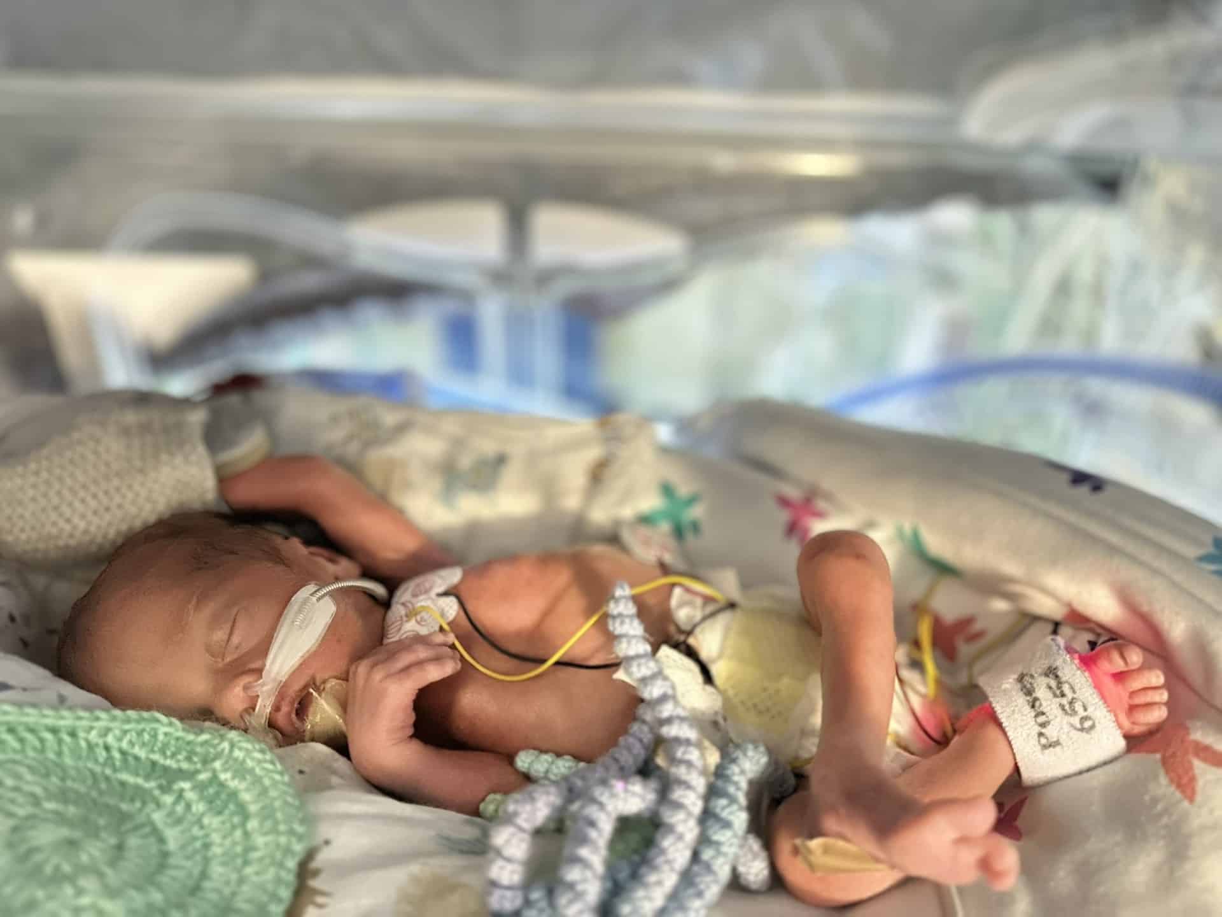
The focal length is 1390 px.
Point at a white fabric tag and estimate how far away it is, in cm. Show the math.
Pixel: (1054, 717)
Endpoints: (1021, 669), (1089, 769)
Size in the image = √((1089 − 1021)² + (769 − 669)²) = 121 px
True size ≈ 3.1 cm
Depth = focal length × true size ÷ size in the image = 1390 × 3.1 ÷ 121 = 35.6 cm
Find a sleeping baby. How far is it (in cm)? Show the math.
Pixel: (573, 704)
Endpoints: (94, 593), (1112, 756)
Size in the image = √((1112 − 94)² + (756 − 593)²) = 1031 px
True size ≈ 28.3 cm
Depth = focal length × true size ÷ size in the image = 1390 × 28.3 ÷ 1031 = 38.2 cm
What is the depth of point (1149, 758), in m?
0.354
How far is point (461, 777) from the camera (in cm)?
37.8
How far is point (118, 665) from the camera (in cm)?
38.1
